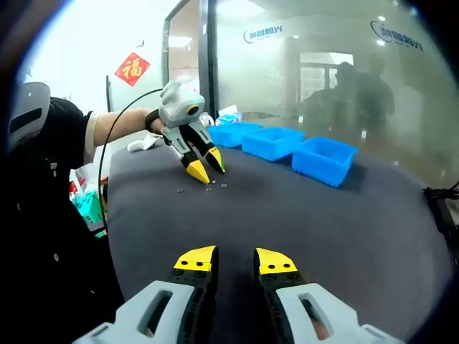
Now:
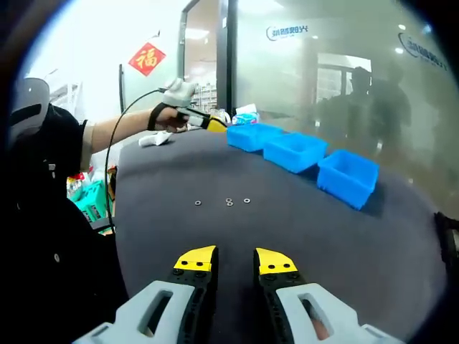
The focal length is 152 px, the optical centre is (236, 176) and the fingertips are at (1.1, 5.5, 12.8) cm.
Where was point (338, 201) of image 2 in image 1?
[313, 181]
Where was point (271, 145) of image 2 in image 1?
[248, 137]
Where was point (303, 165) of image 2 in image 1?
[280, 153]
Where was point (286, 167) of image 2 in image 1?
[263, 156]
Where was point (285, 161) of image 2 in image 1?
[262, 151]
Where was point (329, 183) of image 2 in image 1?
[304, 166]
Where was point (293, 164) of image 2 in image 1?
[270, 153]
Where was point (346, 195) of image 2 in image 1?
[321, 175]
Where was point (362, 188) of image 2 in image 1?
[336, 166]
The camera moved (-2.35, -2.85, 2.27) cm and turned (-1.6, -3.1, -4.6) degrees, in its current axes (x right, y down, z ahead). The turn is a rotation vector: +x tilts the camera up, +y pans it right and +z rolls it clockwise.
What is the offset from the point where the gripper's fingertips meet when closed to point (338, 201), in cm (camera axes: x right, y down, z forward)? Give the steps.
In image 1: (313, 181)
Lens distortion: too large to triangulate
Estimated depth: about 23.0 cm
Right of the camera: about 18.6 cm
Down from the camera: about 4.7 cm
From the fingertips = (right, down, depth) - fingertips = (18.6, 4.7, 23.0) - (1.1, 5.5, 12.8) = (17.5, -0.8, 10.2) cm
Would the fingertips close on that exact spot? no
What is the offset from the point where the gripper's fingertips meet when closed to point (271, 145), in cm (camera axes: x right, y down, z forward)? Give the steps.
In image 1: (248, 137)
Lens distortion: too large to triangulate
Estimated depth: about 34.3 cm
Right of the camera: about 8.2 cm
Down from the camera: about -7.3 cm
From the fingertips = (right, down, depth) - fingertips = (8.2, -7.3, 34.3) - (1.1, 5.5, 12.8) = (7.1, -12.8, 21.5) cm
Would the fingertips close on that exact spot? no
